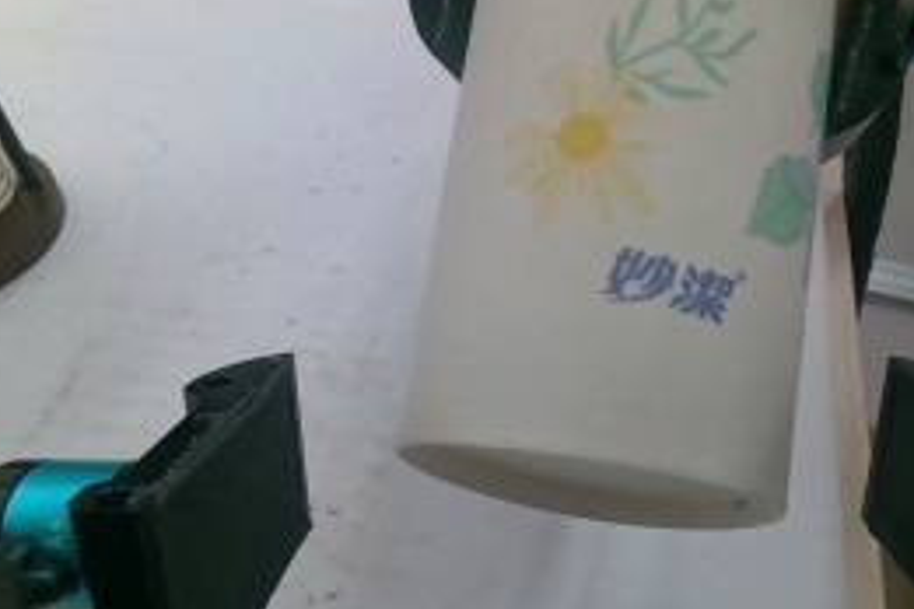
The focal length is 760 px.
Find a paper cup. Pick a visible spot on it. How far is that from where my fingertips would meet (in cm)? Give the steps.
Where the fingertips would meet: at (583, 442), depth ≈ 11.4 cm
Paper cup: at (604, 400), depth ≈ 8.5 cm
Ahead = object depth − fingertip depth = 8.5 − 11.4 = -2.9 cm
Right of the fingertips ≈ 0.0 cm
Down from the fingertips ≈ -0.6 cm
Straight-line distance = √(ahead² + right² + down²) = √((-2.9)² + 0.0² + (-0.6)²) = 3.0 cm
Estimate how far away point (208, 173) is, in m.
0.34
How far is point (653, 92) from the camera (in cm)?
9.1
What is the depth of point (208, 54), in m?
0.41
